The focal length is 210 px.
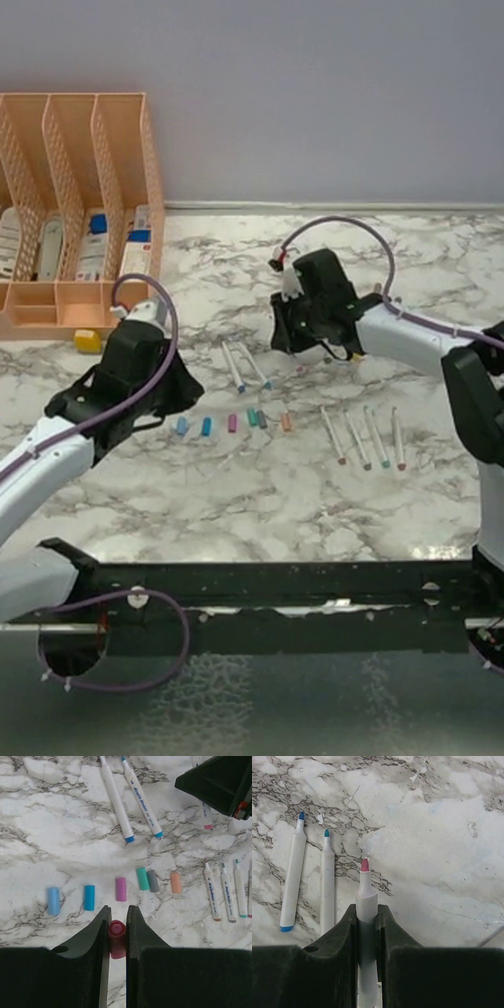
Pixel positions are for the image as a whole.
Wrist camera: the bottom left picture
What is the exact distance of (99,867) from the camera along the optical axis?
0.850 ft

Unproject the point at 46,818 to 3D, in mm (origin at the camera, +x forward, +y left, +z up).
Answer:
(228, 88, 70)

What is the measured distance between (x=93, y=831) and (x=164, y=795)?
0.388 feet

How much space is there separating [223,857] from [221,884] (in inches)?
1.84

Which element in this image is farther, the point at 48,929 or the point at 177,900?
the point at 177,900

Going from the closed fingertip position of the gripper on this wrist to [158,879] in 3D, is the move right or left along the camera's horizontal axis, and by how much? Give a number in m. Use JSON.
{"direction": "right", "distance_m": 0.052}

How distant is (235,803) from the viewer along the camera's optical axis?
21.0 centimetres

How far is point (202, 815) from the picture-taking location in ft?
1.025

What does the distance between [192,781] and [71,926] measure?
224mm

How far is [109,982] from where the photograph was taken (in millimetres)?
279

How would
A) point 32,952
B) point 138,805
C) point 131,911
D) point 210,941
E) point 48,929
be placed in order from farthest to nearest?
point 210,941 → point 138,805 → point 48,929 → point 131,911 → point 32,952

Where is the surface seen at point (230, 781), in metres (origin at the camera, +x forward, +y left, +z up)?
(0.212, -0.110, 0.105)

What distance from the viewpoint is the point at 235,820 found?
0.358 m

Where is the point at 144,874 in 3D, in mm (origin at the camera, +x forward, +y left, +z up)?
(278, -24, 10)

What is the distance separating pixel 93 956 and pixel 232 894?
0.367 meters

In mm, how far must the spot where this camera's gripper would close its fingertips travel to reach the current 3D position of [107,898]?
120

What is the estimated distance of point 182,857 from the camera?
31.4 centimetres

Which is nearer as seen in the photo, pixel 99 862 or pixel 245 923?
pixel 99 862

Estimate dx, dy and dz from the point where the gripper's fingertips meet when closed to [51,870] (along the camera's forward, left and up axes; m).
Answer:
(0.086, 0.081, 0.033)

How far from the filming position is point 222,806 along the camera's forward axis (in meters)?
0.228

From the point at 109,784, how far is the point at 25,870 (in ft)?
0.461

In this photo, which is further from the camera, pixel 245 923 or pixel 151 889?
pixel 245 923

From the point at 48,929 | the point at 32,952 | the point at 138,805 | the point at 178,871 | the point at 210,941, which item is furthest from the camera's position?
the point at 210,941

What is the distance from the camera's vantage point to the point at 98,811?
0.253 meters

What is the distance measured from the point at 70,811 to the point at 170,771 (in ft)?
0.515

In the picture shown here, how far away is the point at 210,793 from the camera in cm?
23.3

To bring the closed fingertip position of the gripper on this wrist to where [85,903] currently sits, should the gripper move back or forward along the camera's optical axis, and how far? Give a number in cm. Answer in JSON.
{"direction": "forward", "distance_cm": 10.1}
